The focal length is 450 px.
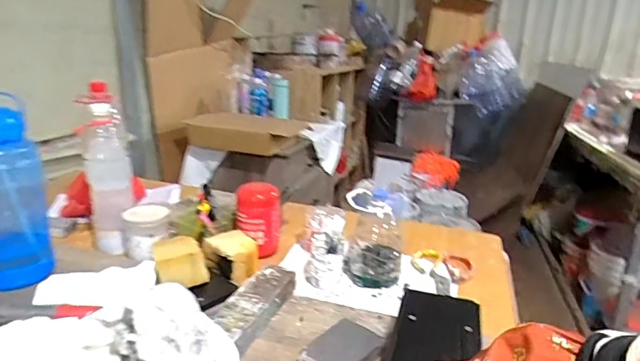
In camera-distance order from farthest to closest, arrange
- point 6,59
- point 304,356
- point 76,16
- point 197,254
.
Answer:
point 76,16, point 6,59, point 197,254, point 304,356

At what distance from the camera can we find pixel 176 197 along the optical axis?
1.211 meters

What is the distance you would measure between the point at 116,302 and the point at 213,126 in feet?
3.883

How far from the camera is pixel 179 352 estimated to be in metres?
0.490

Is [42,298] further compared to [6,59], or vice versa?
[6,59]

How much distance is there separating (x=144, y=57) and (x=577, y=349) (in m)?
1.863

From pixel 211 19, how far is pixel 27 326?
2115 millimetres

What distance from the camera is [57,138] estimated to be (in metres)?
1.357

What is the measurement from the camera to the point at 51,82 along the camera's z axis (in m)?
1.314

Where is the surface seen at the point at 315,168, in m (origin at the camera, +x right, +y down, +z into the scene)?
(-0.024, -0.058, 2.170)

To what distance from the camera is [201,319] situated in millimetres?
576

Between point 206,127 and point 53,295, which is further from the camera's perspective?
point 206,127

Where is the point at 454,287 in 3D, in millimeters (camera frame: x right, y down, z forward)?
(245, 195, 820)

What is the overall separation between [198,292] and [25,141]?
373 millimetres

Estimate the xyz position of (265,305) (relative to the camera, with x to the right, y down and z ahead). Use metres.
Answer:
(-0.080, 0.183, 0.658)

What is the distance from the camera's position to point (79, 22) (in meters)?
1.629

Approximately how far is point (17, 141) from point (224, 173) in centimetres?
112.6

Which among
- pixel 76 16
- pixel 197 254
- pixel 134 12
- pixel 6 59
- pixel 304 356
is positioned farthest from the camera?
pixel 134 12

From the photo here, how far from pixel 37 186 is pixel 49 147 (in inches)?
27.60

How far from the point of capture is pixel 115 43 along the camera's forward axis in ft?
5.448

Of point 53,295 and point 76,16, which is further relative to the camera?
point 76,16

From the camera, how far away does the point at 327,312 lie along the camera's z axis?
69.9 centimetres

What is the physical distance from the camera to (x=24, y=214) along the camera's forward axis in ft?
2.481
